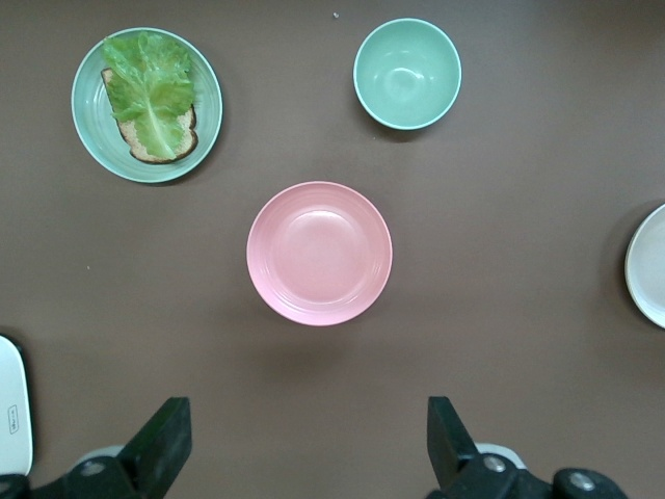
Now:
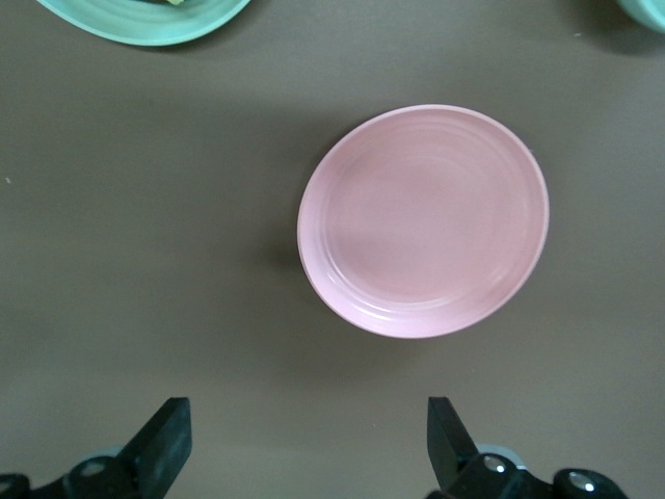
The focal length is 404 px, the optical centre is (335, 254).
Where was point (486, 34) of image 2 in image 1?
[328, 147]
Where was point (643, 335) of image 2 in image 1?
[496, 302]
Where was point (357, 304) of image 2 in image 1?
[294, 308]
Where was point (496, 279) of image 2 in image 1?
[375, 276]
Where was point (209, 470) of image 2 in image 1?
[217, 478]
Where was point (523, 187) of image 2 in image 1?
[370, 217]
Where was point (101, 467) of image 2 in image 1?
on the gripper
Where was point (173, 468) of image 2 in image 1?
on the gripper
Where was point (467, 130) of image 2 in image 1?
[330, 193]
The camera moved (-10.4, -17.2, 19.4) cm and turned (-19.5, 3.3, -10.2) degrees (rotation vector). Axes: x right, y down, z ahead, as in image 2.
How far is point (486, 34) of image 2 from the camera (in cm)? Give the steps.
Same point in image 1: (328, 147)
Lens distortion: small
With the camera's turn undone = (328, 147) rotated by (19.5, -3.3, 10.2) degrees = (337, -23)
Disparity in x = 337 − 486 = -149 px
Pixels from centre = 337 − 335 = 2 px
Depth = (focal length × move right − pixels from centre × move ahead) ÷ disparity = (404 × (-10.4) − 2 × 19.4) ÷ (-149) = (-4201.6 − 38.8) ÷ (-149) = -4240.4 ÷ (-149) = 28.5 cm
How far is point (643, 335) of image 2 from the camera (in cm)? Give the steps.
Same point in image 1: (496, 302)
Lens distortion: small
With the camera's turn undone = (496, 302) rotated by (19.5, -3.3, 10.2) degrees = (472, 190)
Disparity in x = 472 − 643 = -171 px
Pixels from centre = 472 − 335 = 137 px
Depth = (focal length × move right − pixels from centre × move ahead) ÷ disparity = (404 × (-10.4) − 137 × 19.4) ÷ (-171) = (-4201.6 − 2657.8) ÷ (-171) = -6859.4 ÷ (-171) = 40.1 cm
